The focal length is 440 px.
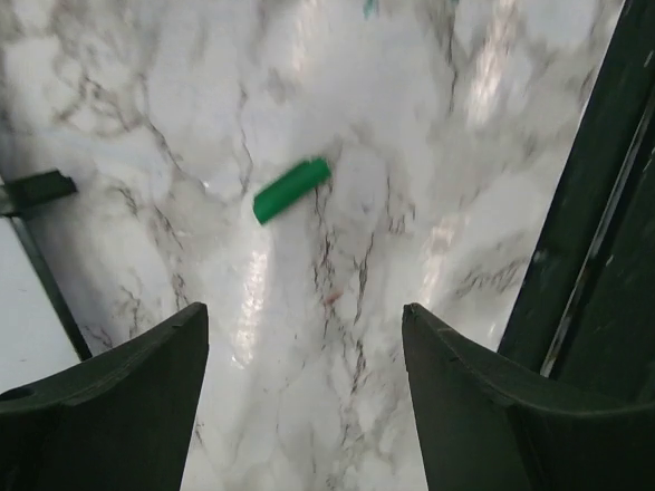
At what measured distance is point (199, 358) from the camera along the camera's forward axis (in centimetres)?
13.4

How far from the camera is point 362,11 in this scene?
0.660 ft

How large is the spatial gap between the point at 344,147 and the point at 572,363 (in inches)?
6.50

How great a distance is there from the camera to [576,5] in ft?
0.647

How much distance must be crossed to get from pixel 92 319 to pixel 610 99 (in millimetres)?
284

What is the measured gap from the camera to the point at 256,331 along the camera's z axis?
0.231 meters

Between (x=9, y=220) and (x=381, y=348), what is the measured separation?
18.6cm

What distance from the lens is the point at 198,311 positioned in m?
0.134

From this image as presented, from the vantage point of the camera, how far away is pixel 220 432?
9.57 inches

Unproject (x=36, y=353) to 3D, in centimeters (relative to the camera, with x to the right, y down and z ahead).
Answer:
(-13.0, 4.8, 19.1)

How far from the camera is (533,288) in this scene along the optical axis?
0.224 metres

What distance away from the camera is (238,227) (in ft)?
0.727

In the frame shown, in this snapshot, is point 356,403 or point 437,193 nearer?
point 437,193

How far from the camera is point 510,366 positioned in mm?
95

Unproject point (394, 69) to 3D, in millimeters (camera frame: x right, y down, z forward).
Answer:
(31, -82, 205)

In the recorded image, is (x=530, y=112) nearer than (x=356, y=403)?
Yes

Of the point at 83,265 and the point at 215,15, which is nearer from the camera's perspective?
the point at 215,15

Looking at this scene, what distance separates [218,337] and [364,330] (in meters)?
0.078

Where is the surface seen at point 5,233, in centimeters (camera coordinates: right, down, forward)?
(-14.2, -0.5, 19.0)

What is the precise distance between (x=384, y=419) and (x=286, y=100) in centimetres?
17.4

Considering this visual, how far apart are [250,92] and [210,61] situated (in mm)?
23
